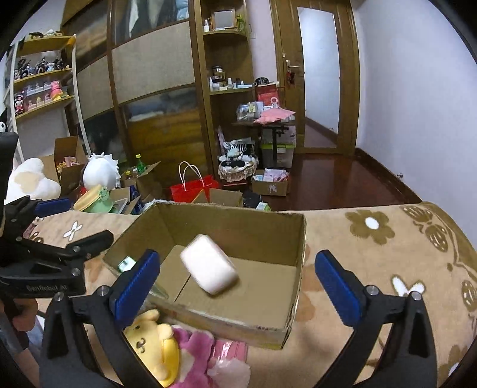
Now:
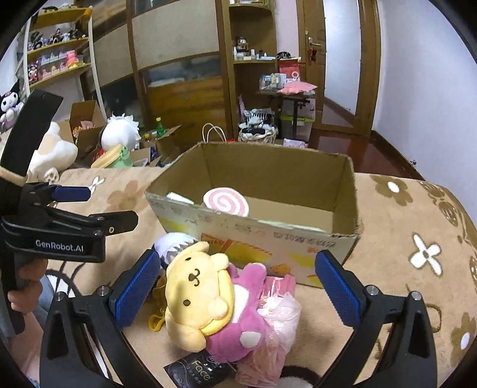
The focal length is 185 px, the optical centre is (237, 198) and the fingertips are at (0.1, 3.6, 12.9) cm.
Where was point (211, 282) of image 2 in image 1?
[156, 350]
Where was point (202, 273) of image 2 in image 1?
[148, 342]
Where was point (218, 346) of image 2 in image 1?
out of view
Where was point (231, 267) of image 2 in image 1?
[180, 333]
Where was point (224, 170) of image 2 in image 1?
[185, 229]
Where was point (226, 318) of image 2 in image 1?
[169, 379]
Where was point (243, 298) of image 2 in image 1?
[189, 361]
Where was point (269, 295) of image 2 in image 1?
[219, 357]
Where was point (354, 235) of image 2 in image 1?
[284, 328]
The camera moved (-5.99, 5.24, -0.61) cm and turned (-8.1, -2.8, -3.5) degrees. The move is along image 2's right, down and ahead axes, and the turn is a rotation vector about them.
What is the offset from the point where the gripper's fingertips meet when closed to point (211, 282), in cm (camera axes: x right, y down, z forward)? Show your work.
In image 1: (156, 350)
Lens distortion: too large to triangulate
Depth ≈ 15.1 cm
Right of the camera ≈ -2.3 cm
Down from the camera ≈ 7.5 cm
From the fingertips = (right, down, depth) - fingertips = (-2.3, 7.5, 15.1) - (0.1, 3.6, 12.9) = (-2.4, 3.9, 2.2) cm
If I closed now, would that point be between the fingertips? no
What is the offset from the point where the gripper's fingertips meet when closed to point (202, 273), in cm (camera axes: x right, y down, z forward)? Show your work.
In image 1: (148, 342)
Lens distortion: too large to triangulate
Depth ≈ 15.5 cm
Right of the camera ≈ -3.2 cm
Down from the camera ≈ 6.8 cm
From the fingertips = (right, down, depth) - fingertips = (-3.2, 6.8, 15.5) - (0.1, 3.6, 12.9) = (-3.3, 3.2, 2.6) cm
If I closed now, would that point be between the fingertips? no
